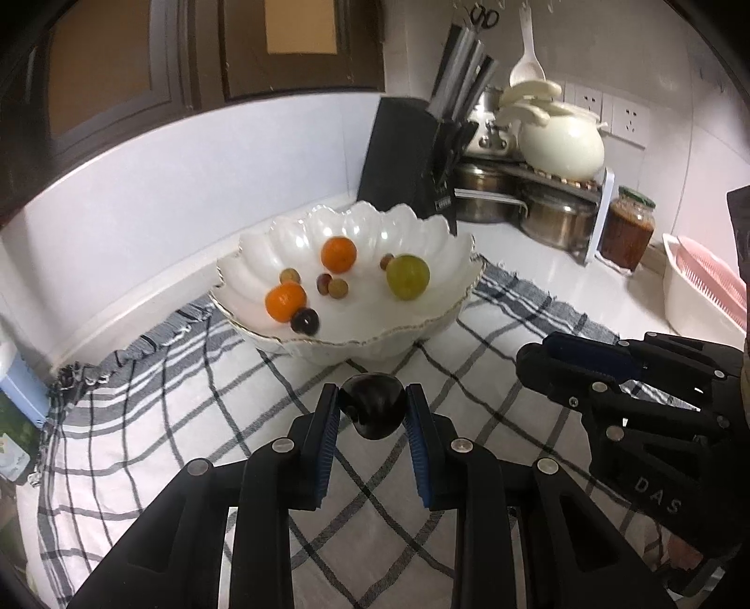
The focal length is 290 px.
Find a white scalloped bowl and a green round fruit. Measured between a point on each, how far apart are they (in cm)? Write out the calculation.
White scalloped bowl: pixel (368, 324), depth ≈ 29.8 cm
Green round fruit: pixel (407, 273), depth ≈ 29.8 cm
Gap in the image plane ≈ 6.7 cm
Depth gap = 29.8 - 29.8 = 0.0 cm
Straight-line distance = sqrt(gap in the image plane^2 + depth gap^2) = sqrt(6.7^2 + 0.0^2) = 6.7 cm
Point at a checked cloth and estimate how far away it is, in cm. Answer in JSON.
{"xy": [188, 392], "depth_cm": 24.1}
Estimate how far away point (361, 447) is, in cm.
20.3
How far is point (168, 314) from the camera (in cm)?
32.8
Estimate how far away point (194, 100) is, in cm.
28.7
